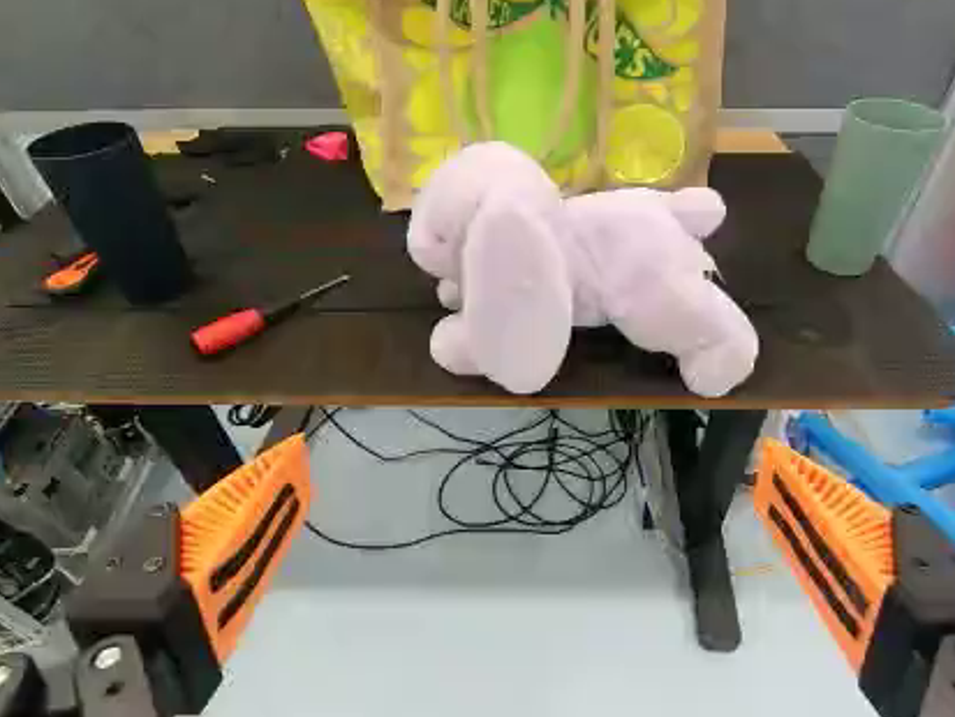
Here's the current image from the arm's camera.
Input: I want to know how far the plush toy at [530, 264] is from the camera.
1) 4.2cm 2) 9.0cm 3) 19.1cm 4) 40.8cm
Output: 4) 40.8cm
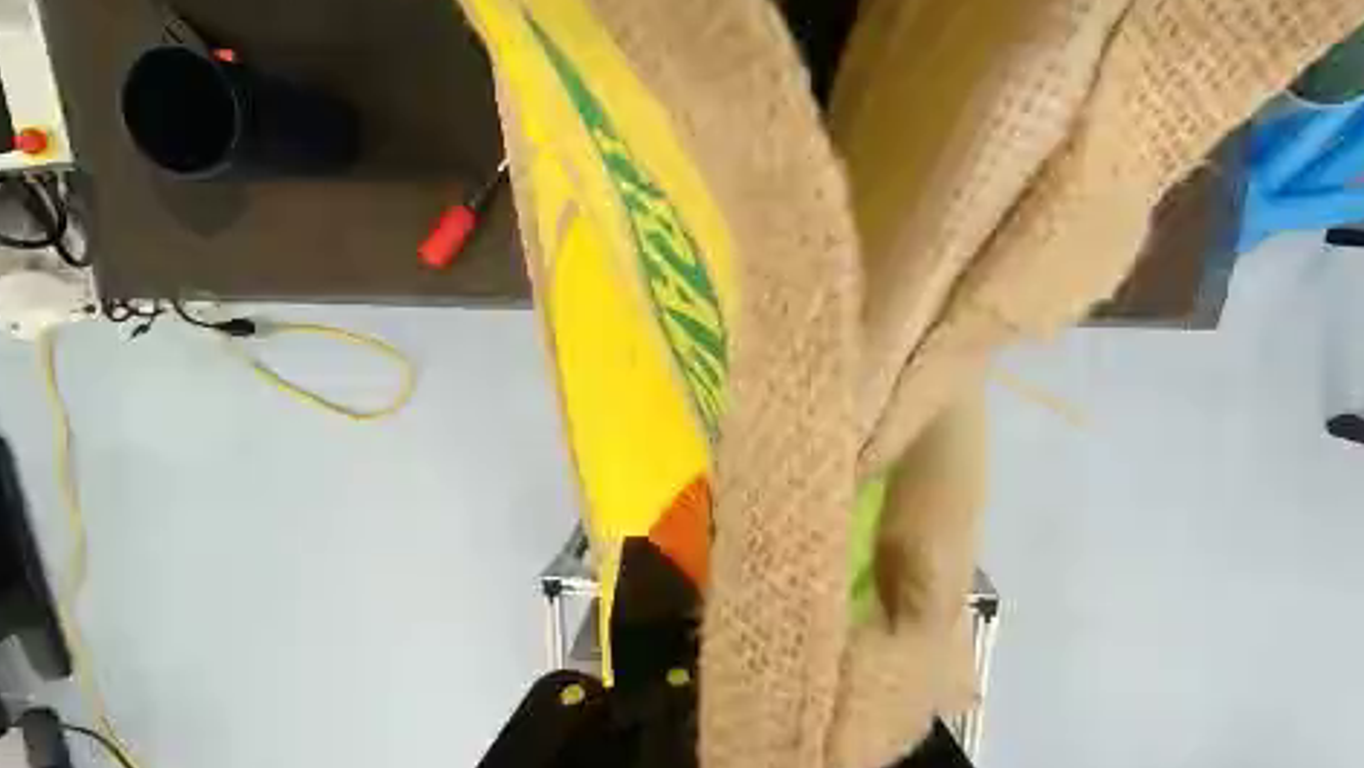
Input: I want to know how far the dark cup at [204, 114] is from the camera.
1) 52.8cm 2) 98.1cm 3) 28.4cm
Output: 1) 52.8cm
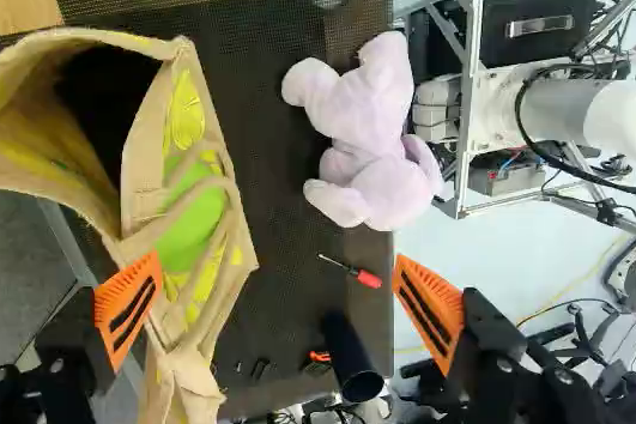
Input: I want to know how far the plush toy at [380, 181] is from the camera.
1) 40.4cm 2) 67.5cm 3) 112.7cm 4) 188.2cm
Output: 1) 40.4cm
